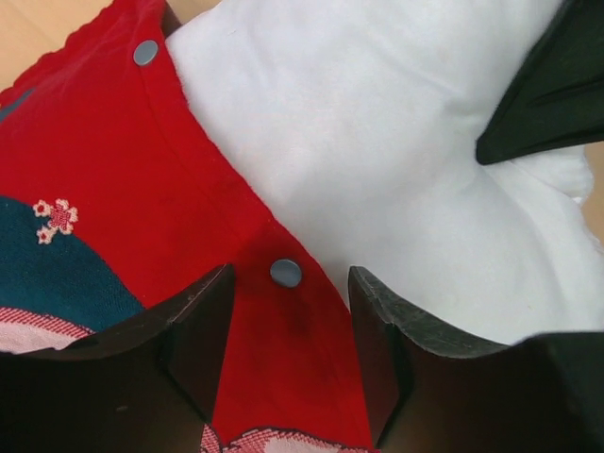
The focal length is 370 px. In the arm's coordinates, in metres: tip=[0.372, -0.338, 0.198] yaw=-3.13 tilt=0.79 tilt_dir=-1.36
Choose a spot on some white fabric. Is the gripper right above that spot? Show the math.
White fabric: at (349, 108)
Where the gripper would land: (296, 266)
Error right in the picture ~ 0.021 m
Error up in the picture ~ 0.069 m
Picture right, in the arm's axes = (cos(yaw), sin(yaw)) = (cos(-3.13), sin(-3.13)) = (-1.000, -0.012)
Picture up, in the arm's axes = (-sin(yaw), cos(yaw)) = (0.012, -1.000)
Move = error right * picture right + error up * picture up = 0.021 * (-1.000, -0.012) + 0.069 * (0.012, -1.000) = (-0.020, -0.069) m
New position = tip + move = (0.372, -0.338) + (-0.020, -0.069) = (0.352, -0.407) m
Length of the move = sqrt((-0.020)**2 + (-0.069)**2) = 0.072 m
Lined up (within 0.02 m)? 0.072 >= 0.02, so no
